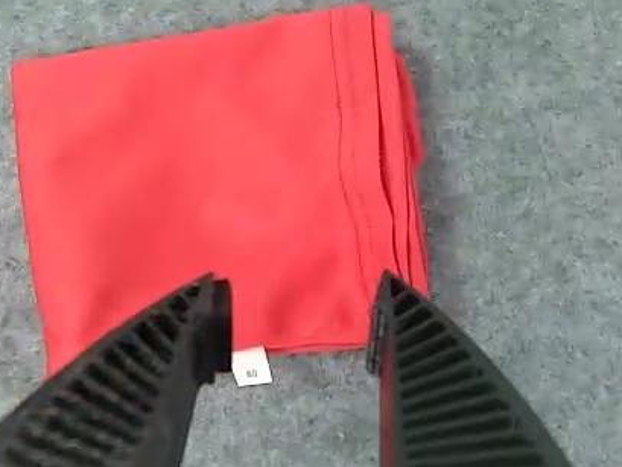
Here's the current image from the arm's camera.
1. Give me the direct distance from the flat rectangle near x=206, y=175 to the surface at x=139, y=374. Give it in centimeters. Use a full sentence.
The real-world distance between the flat rectangle near x=206, y=175 and the surface at x=139, y=374 is approximately 19.0 centimeters.
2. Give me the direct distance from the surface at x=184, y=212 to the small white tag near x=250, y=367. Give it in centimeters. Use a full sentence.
The real-world distance between the surface at x=184, y=212 and the small white tag near x=250, y=367 is approximately 6.9 centimeters.
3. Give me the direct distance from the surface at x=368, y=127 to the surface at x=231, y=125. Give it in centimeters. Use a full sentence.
The real-world distance between the surface at x=368, y=127 and the surface at x=231, y=125 is approximately 5.8 centimeters.
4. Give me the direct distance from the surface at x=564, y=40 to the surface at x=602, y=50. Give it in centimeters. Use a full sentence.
The real-world distance between the surface at x=564, y=40 and the surface at x=602, y=50 is approximately 1.9 centimeters.
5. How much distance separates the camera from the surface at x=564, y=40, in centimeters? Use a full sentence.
In camera coordinates, the surface at x=564, y=40 has a depth of 33.2 centimeters.
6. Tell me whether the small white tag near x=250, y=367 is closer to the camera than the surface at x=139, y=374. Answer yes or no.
no
